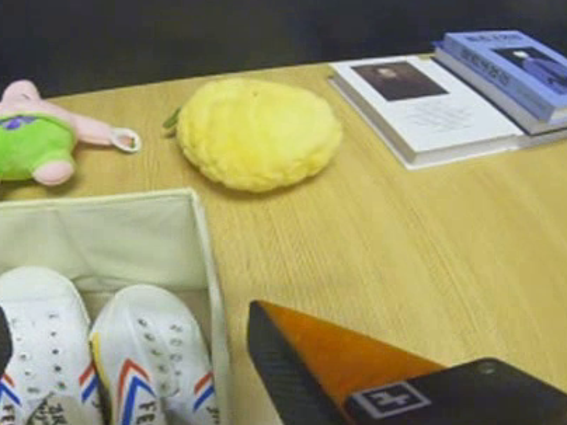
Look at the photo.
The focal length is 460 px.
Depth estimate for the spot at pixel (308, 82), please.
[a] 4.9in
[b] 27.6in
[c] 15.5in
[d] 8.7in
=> [b]
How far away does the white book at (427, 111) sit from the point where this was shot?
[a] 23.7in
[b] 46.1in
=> [a]
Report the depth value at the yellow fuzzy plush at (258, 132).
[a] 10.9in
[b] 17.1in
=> [b]
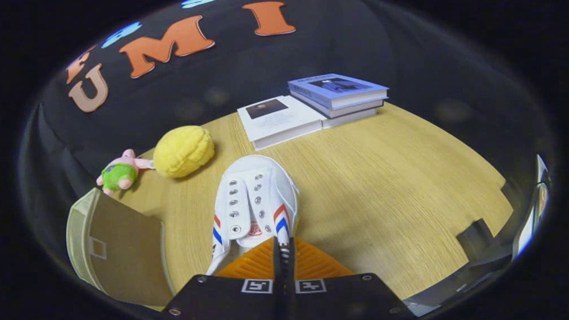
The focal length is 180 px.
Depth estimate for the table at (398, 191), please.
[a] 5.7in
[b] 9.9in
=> [b]
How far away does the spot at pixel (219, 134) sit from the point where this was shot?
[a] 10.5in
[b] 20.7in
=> [b]
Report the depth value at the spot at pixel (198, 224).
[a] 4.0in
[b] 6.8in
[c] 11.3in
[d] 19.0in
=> [c]
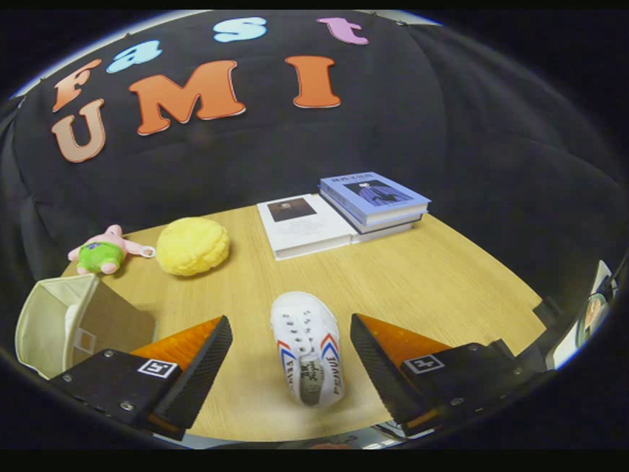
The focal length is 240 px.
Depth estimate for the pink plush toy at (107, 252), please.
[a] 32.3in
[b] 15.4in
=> [b]
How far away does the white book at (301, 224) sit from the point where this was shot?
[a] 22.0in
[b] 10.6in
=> [a]
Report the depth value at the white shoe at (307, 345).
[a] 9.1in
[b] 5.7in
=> [a]
